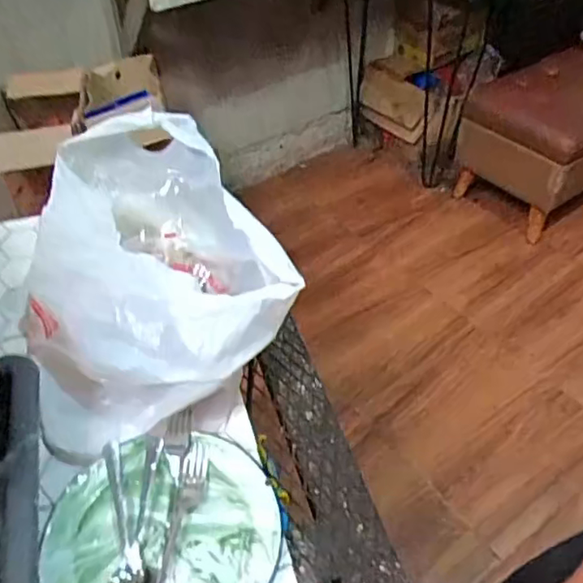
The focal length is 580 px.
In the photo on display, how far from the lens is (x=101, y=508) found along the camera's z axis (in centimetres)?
56.4

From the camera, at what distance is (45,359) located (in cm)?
68.7

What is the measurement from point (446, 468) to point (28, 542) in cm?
115.1

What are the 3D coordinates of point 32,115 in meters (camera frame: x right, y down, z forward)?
(-0.655, -0.445, 1.463)

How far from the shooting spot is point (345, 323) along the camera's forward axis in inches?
71.71

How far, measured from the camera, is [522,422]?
5.069 ft

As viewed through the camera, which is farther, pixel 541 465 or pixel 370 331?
pixel 370 331

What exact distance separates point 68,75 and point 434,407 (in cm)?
130.7

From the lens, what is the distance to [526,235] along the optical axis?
2.115 meters

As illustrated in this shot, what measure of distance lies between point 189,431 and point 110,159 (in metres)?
0.402

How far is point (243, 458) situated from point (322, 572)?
0.433ft

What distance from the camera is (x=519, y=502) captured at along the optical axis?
1.397m

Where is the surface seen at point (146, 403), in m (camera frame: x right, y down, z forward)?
(-0.156, 0.121, 0.623)

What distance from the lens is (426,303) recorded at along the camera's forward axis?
1823 mm

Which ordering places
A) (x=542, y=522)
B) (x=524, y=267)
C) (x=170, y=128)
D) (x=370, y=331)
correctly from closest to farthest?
1. (x=170, y=128)
2. (x=542, y=522)
3. (x=370, y=331)
4. (x=524, y=267)

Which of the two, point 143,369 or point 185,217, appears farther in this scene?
point 185,217

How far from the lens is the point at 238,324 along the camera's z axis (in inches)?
21.13

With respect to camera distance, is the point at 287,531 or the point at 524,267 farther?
the point at 524,267

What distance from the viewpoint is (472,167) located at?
223.0 centimetres

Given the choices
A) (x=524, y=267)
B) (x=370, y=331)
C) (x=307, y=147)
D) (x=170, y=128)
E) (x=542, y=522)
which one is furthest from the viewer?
(x=307, y=147)

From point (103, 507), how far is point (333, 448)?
0.812 ft

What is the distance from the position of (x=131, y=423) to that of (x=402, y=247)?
1.810 meters

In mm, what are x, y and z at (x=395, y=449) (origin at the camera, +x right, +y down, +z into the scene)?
(265, 404, 1478)
